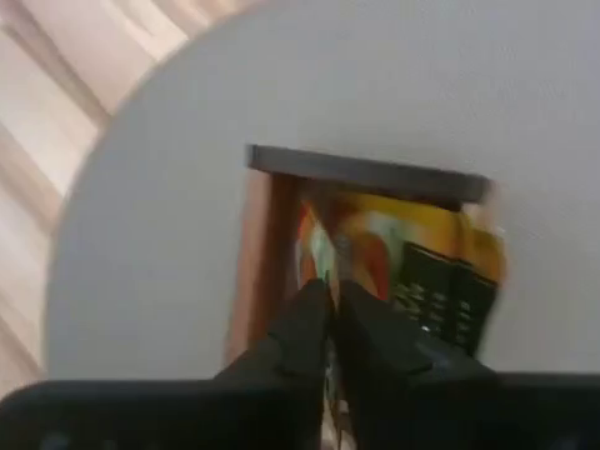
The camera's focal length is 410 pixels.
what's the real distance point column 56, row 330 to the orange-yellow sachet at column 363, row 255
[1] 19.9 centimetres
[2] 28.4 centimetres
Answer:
1
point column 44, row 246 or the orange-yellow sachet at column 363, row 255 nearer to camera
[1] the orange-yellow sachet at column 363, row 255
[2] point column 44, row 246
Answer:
1
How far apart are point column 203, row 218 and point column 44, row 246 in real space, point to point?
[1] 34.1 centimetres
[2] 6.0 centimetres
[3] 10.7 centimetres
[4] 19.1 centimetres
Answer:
3
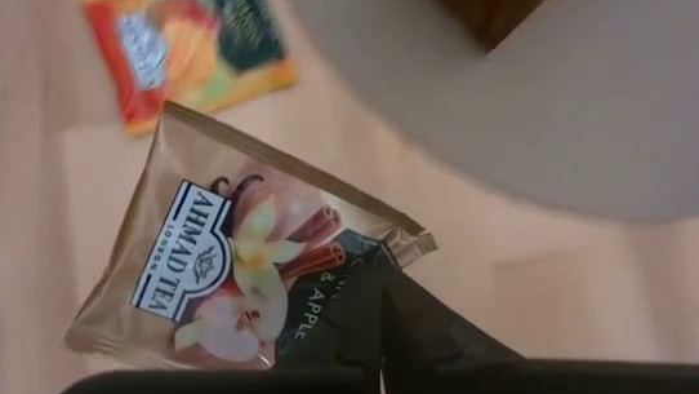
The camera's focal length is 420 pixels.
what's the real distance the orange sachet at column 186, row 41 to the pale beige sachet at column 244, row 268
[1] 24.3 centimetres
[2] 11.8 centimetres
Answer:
2
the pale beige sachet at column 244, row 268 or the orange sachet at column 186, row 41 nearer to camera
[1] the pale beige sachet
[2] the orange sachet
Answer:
1
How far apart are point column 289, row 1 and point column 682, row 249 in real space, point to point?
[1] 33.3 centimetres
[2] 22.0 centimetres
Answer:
2
